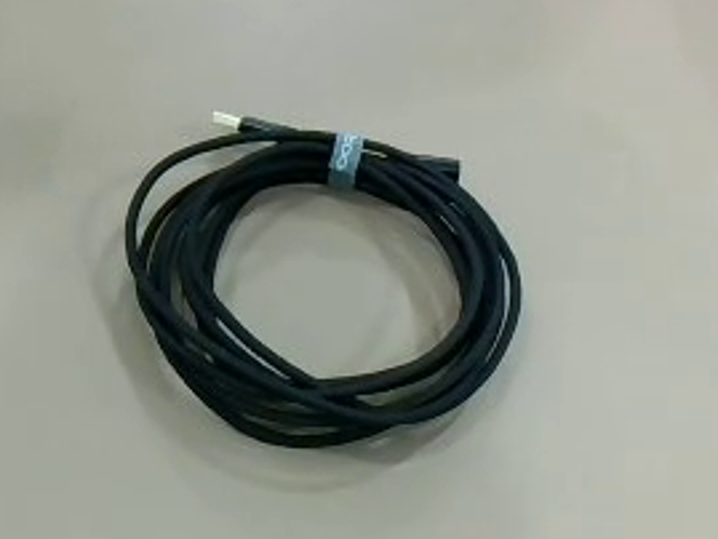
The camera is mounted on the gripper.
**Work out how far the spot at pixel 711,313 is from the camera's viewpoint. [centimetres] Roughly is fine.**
40 centimetres

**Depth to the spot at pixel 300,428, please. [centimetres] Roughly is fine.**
32 centimetres

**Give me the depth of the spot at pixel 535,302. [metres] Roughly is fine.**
0.38 metres

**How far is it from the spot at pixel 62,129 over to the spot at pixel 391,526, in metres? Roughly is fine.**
0.21 metres

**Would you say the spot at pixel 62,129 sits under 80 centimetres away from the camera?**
Yes

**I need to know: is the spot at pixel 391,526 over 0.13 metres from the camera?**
Yes

